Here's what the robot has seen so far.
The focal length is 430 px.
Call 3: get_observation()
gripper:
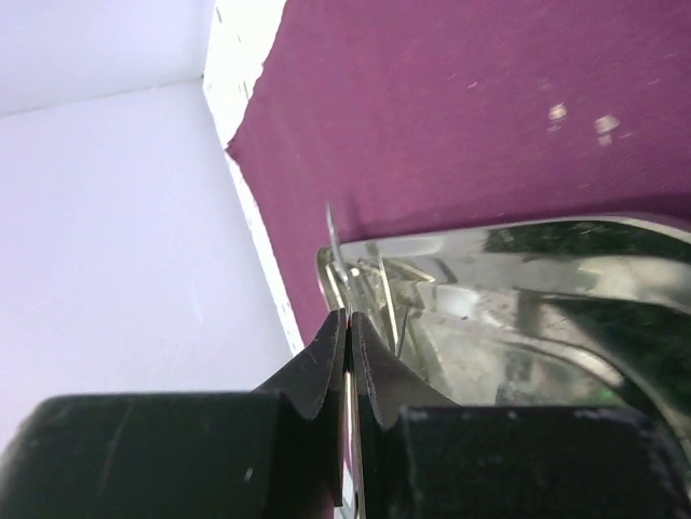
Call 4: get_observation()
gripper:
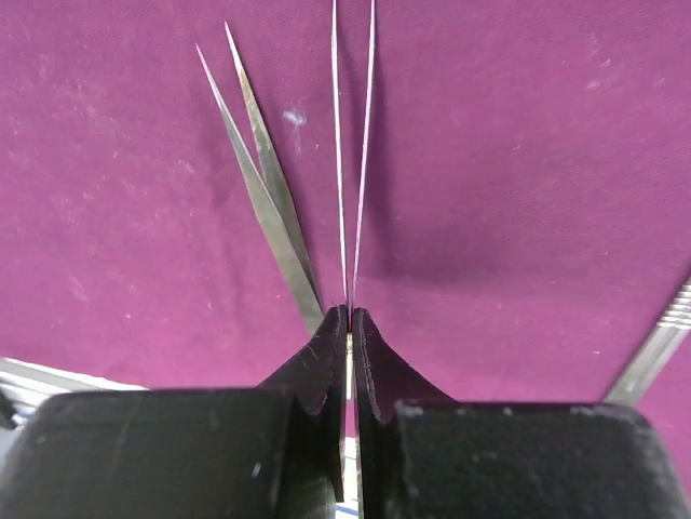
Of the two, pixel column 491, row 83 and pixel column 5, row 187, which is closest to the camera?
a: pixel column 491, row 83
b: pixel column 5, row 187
a
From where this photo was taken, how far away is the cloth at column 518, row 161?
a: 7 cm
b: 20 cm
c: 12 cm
c
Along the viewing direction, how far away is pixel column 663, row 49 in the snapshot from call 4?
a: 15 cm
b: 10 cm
b
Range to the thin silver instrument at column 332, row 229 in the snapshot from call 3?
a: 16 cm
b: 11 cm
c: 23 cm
c
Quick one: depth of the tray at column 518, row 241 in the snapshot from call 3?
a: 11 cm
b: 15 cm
a
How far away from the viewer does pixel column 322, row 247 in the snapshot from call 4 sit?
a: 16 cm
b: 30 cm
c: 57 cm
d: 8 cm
a
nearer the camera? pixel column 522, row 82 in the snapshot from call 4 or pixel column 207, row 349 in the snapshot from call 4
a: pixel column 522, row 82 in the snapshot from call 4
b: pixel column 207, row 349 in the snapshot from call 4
a
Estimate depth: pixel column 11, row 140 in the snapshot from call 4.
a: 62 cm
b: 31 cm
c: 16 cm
c
